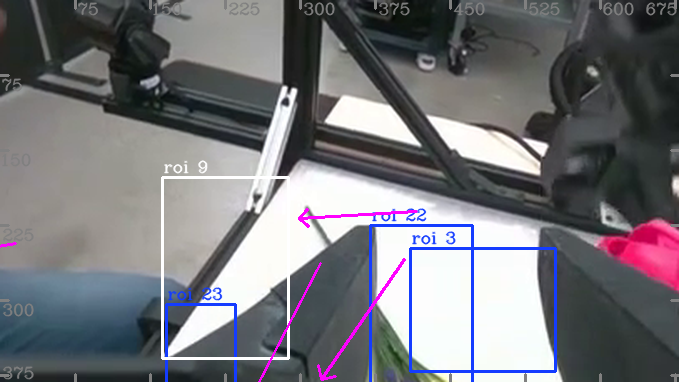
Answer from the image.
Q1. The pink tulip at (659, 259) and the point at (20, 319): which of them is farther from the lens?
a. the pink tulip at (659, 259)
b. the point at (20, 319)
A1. b. the point at (20, 319)

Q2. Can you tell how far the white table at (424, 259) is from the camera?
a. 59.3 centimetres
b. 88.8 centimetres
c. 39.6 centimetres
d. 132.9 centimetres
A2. a. 59.3 centimetres

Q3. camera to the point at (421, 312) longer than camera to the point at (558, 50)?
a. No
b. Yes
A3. a. No

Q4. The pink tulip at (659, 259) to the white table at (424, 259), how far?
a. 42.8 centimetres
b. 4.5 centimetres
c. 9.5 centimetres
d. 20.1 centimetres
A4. a. 42.8 centimetres

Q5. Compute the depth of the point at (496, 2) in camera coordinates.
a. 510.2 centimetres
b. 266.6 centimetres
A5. b. 266.6 centimetres

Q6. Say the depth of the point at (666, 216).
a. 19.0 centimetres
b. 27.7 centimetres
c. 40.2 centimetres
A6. b. 27.7 centimetres

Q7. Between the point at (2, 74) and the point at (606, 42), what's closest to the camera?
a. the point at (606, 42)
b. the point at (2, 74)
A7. a. the point at (606, 42)

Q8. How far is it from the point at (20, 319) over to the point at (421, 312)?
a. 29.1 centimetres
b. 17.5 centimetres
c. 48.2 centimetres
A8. c. 48.2 centimetres

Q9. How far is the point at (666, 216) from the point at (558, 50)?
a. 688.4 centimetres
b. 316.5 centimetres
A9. b. 316.5 centimetres

